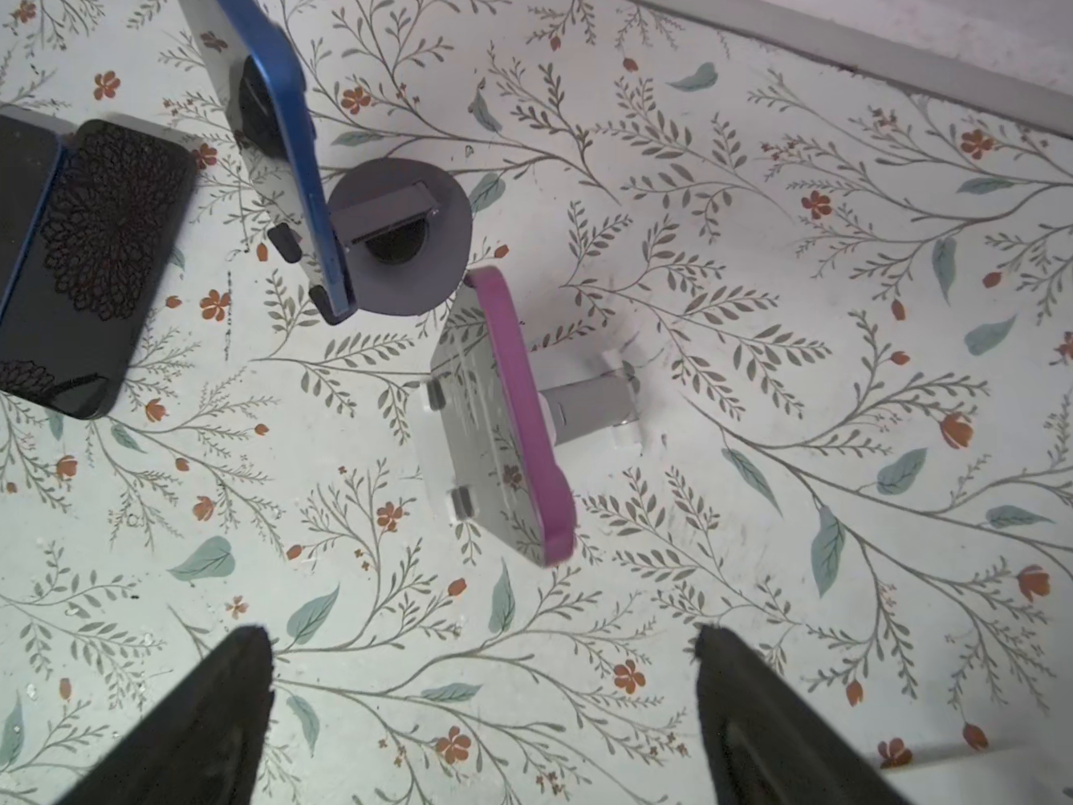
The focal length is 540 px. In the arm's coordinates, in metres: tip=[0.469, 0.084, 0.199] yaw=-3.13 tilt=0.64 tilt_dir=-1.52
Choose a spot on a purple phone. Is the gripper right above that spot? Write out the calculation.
Purple phone: pixel (526, 384)
Where the gripper would land: (490, 522)
Gap right in the picture: about 0.011 m
Gap up in the picture: about 0.048 m
Picture right, in the arm's axes = (cos(yaw), sin(yaw)) = (cos(-3.13), sin(-3.13)) = (-1.000, -0.012)
Picture up, in the arm's axes = (-sin(yaw), cos(yaw)) = (0.012, -1.000)
Move = gap right * picture right + gap up * picture up = 0.011 * (-1.000, -0.012) + 0.048 * (0.012, -1.000) = (-0.010, -0.048) m
Target = tip + move = (0.469, 0.084) + (-0.010, -0.048) = (0.459, 0.036) m
Length of the move = sqrt((-0.010)^2 + (-0.048)^2) = 0.049 m
Lined up (within 0.02 m)? 0.049 >= 0.02, so no
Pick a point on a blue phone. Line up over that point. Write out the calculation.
Blue phone: pixel (294, 126)
Where the gripper would land: (490, 522)
Gap right in the picture: about -0.047 m
Gap up in the picture: about 0.110 m
Picture right, in the arm's axes = (cos(yaw), sin(yaw)) = (cos(-3.13), sin(-3.13)) = (-1.000, -0.012)
Picture up, in the arm's axes = (-sin(yaw), cos(yaw)) = (0.012, -1.000)
Move = gap right * picture right + gap up * picture up = -0.047 * (-1.000, -0.012) + 0.110 * (0.012, -1.000) = (0.048, -0.109) m
Target = tip + move = (0.469, 0.084) + (0.048, -0.109) = (0.517, -0.025) m
Length of the move = sqrt(0.048^2 + (-0.109)^2) = 0.119 m
Lined up before moving (within 0.02 m)? 0.119 >= 0.02, so no
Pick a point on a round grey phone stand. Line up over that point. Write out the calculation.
Round grey phone stand: pixel (436, 252)
Where the gripper would land: (490, 522)
Gap right in the picture: about -0.028 m
Gap up in the picture: about 0.133 m
Picture right, in the arm's axes = (cos(yaw), sin(yaw)) = (cos(-3.13), sin(-3.13)) = (-1.000, -0.012)
Picture up, in the arm's axes = (-sin(yaw), cos(yaw)) = (0.012, -1.000)
Move = gap right * picture right + gap up * picture up = -0.028 * (-1.000, -0.012) + 0.133 * (0.012, -1.000) = (0.030, -0.133) m
Target = tip + move = (0.469, 0.084) + (0.030, -0.133) = (0.499, -0.049) m
Length of the move = sqrt(0.030^2 + (-0.133)^2) = 0.136 m
Lined up before moving (within 0.02 m)? 0.136 >= 0.02, so no
